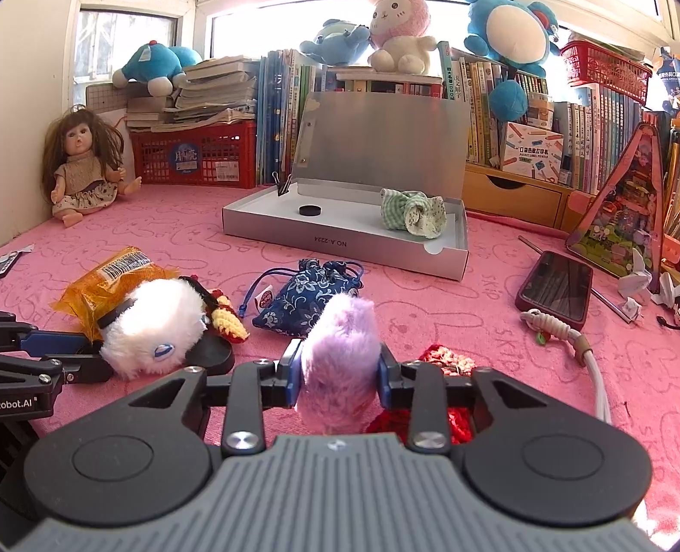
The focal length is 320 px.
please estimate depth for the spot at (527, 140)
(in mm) Depth: 478 millimeters.
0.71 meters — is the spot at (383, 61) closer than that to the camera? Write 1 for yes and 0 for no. 1
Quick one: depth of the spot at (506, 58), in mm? 474 millimeters.
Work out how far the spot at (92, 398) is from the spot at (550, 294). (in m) Around 0.412 meters.
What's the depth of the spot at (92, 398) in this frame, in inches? 6.1 inches, roughly.
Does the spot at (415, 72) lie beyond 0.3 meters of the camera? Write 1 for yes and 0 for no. 1
